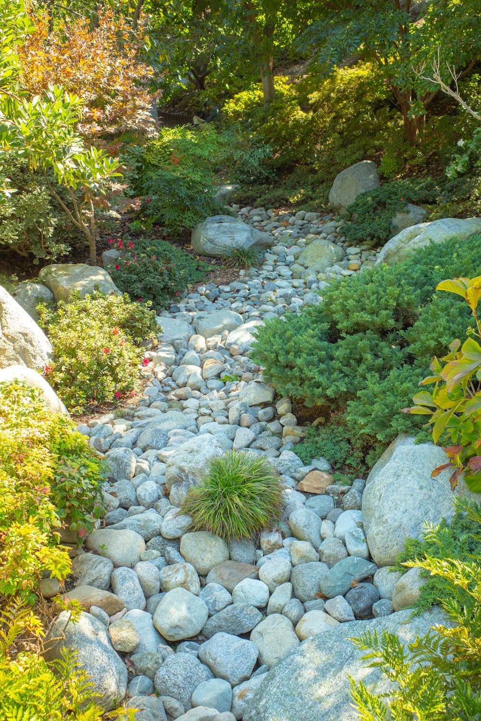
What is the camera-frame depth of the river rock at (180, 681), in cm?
247.3
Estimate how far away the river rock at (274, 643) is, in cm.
266.4
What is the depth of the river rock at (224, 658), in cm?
258.2
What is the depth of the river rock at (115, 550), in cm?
307.0
